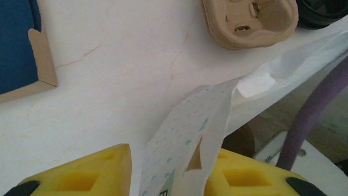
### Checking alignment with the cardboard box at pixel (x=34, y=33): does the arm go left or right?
left

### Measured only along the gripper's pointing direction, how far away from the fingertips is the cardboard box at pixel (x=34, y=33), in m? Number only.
0.18

